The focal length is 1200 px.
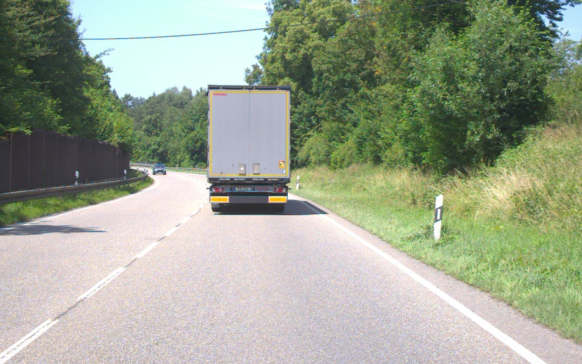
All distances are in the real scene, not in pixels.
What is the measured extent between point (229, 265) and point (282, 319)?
6347mm

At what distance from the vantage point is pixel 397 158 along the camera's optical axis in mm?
65928

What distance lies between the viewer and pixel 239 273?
16.6 meters

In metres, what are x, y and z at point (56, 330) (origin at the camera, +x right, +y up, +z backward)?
(-2.10, -1.33, -10.81)

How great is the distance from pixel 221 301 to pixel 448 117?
3219 centimetres

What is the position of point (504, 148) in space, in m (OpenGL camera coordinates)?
(7.59, 1.18, -42.79)

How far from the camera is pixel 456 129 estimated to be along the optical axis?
142 feet

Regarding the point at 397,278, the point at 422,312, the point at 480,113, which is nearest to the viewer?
the point at 422,312

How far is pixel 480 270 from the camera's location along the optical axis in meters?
16.1

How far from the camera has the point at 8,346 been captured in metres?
9.91

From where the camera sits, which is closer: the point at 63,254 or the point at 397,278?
the point at 397,278

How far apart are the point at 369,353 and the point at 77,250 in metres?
12.3

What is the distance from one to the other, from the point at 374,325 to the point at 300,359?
6.74 feet

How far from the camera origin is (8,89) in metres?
47.8

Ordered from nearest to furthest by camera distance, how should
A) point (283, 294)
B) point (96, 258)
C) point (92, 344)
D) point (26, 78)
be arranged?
point (92, 344)
point (283, 294)
point (96, 258)
point (26, 78)

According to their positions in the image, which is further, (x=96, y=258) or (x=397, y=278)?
(x=96, y=258)

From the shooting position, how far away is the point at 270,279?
15770 mm

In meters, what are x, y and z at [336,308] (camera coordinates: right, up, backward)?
(0.48, -1.32, -12.64)

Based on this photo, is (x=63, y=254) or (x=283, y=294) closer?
(x=283, y=294)

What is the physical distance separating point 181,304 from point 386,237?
12897mm

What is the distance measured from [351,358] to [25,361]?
98.6 inches

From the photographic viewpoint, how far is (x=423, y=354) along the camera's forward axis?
9641 millimetres

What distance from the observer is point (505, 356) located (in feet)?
31.4
